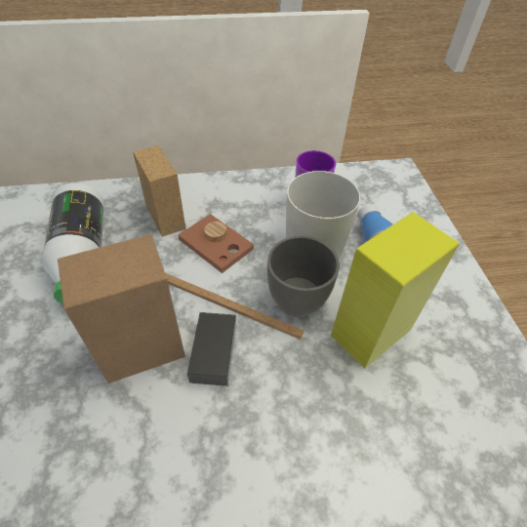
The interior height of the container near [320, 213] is 0.095 metres.
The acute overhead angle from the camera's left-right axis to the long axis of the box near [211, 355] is 86°.
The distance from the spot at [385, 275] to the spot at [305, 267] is 0.171 metres.
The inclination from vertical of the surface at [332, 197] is 2°.
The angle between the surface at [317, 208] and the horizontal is 86°.
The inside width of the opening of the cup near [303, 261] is 0.074 metres.
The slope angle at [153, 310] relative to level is 90°.
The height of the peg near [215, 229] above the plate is 0.011 metres.
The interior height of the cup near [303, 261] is 0.063 metres.
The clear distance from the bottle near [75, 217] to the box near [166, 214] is 0.055 metres.
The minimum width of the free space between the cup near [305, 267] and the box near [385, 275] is 0.023 metres.
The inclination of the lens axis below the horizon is 49°.
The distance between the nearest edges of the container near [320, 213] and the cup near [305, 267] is 0.005 metres.
